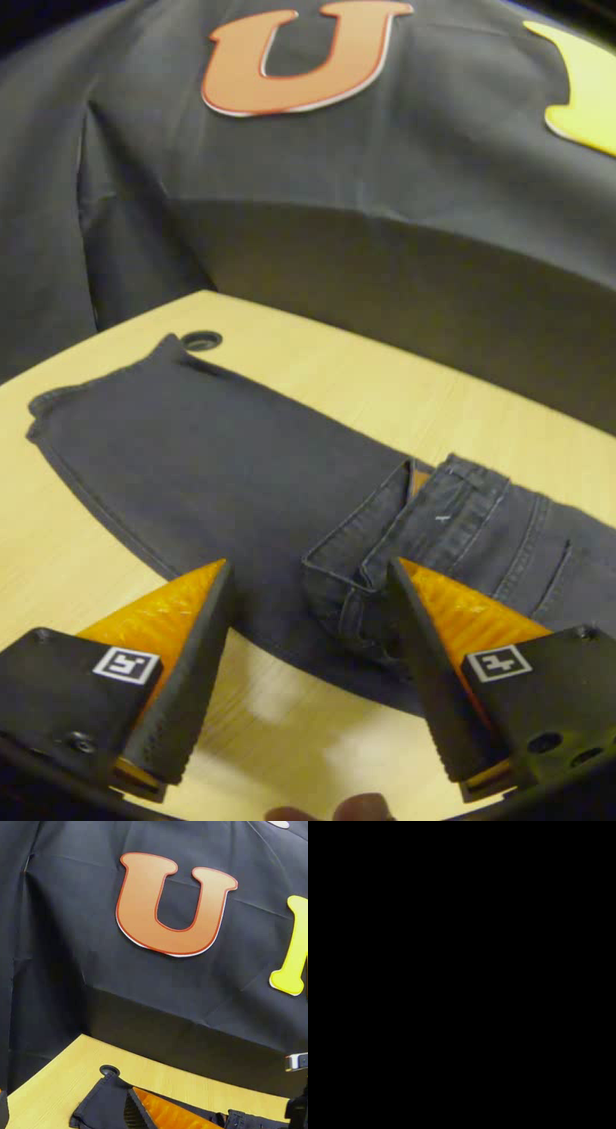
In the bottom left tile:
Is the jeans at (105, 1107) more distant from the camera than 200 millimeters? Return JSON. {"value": true}
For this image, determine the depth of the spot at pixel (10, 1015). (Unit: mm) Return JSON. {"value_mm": 645}
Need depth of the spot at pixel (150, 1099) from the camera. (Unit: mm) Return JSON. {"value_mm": 127}
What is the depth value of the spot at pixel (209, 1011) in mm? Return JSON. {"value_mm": 636}
